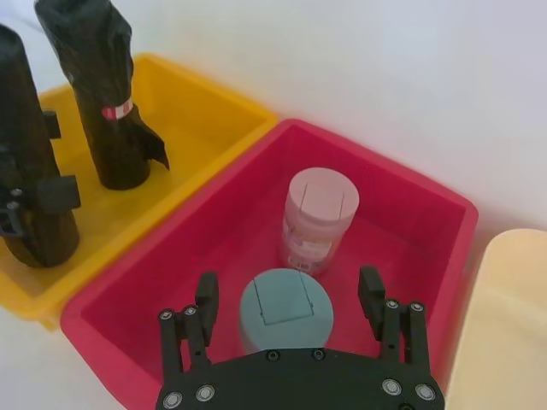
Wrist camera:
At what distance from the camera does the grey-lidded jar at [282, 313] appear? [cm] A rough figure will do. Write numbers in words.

seventeen centimetres

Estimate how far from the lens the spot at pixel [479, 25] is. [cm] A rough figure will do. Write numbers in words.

twenty-one centimetres

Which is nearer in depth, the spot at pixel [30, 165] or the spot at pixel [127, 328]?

the spot at pixel [30, 165]

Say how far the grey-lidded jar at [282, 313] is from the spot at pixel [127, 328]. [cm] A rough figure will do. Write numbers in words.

twelve centimetres

